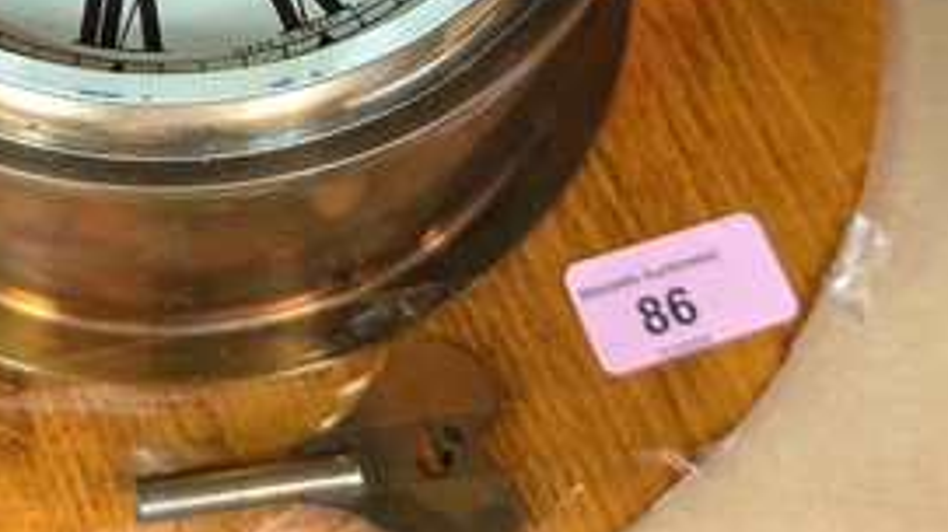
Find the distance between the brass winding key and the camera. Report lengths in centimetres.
49.8 cm
